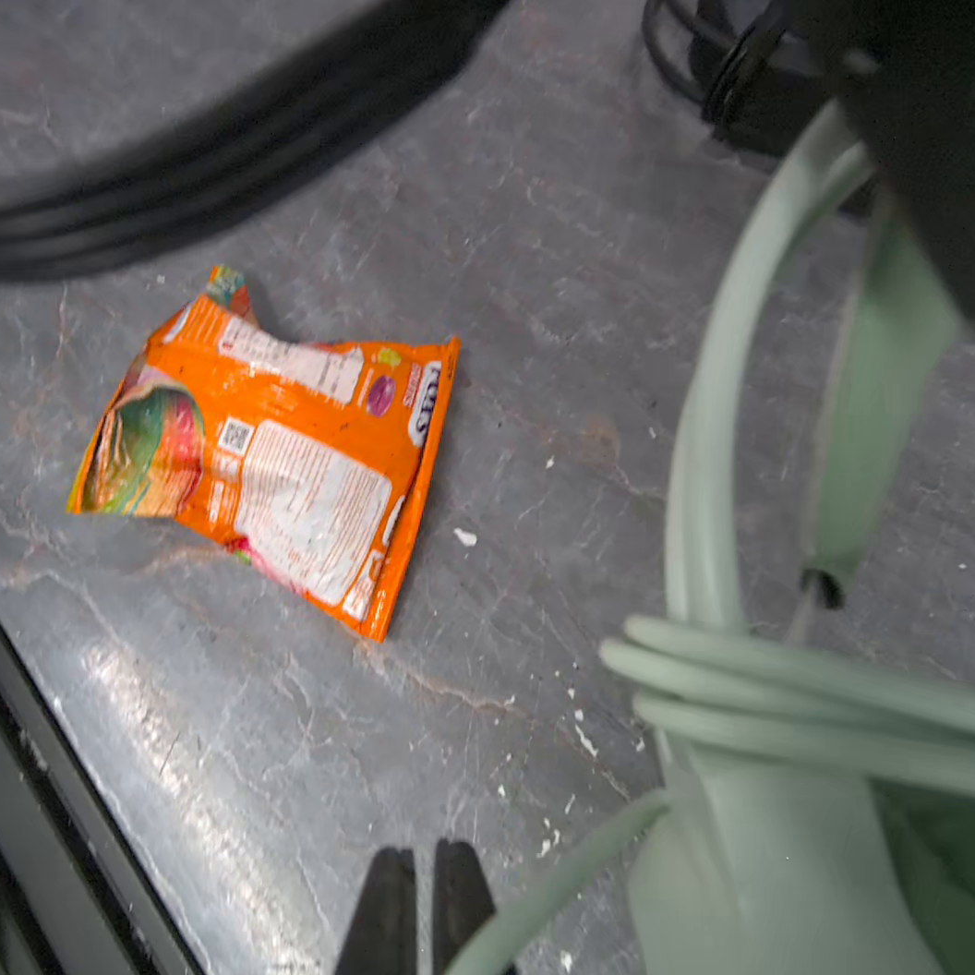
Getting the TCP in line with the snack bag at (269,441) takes fifty-eight millimetres to the left and one millimetre up.
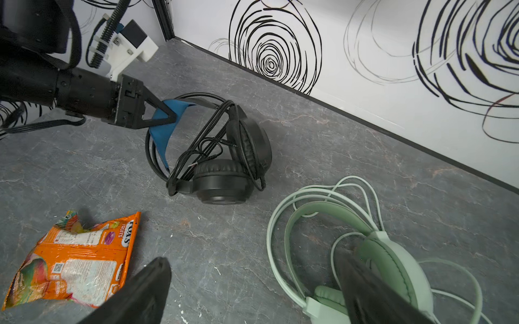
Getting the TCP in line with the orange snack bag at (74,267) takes two hundred fifty-two millimetres to the left and one hundred fifty-five millimetres down.
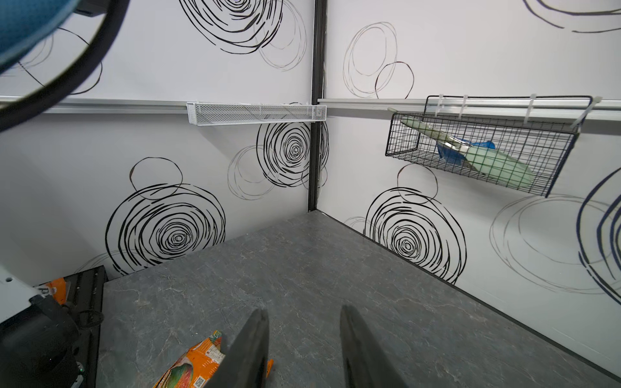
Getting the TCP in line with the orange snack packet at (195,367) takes one hundred sixty millimetres to the left and two hundred seventy-eight millimetres down.
